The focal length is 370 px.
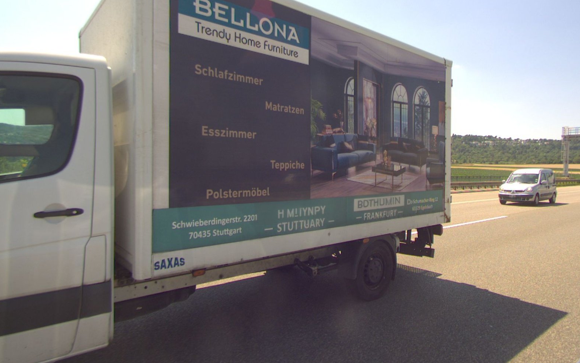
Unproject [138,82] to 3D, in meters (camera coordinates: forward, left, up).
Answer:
(2.72, 1.11, 0.70)

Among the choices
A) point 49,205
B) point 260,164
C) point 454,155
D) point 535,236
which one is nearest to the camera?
point 49,205

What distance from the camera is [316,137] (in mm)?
3517

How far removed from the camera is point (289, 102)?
130 inches

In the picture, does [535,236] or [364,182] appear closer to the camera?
[364,182]

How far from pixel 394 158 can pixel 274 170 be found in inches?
68.6

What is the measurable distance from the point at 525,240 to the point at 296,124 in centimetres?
719

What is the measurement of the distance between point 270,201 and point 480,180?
30180 mm

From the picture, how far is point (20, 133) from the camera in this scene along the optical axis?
11.2 feet

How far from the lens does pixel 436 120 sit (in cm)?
486

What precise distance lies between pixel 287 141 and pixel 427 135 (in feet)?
7.65

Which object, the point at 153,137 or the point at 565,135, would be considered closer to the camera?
the point at 153,137

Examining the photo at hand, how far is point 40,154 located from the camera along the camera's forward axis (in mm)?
2304

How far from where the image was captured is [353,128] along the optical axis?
3.81 metres

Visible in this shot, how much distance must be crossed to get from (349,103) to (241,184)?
4.93ft

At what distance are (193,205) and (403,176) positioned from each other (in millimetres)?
2563

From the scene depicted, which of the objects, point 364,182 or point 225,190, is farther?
point 364,182

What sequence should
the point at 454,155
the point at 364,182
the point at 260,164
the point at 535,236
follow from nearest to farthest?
the point at 260,164 → the point at 364,182 → the point at 454,155 → the point at 535,236

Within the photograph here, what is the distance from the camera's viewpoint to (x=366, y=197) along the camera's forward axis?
397cm

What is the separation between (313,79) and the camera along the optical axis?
3.46 m

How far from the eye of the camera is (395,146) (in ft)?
14.0

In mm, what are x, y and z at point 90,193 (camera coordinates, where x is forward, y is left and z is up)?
(2471, 1314, -76)

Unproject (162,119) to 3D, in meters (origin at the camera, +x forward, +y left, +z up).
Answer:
(2.96, 1.01, 0.47)
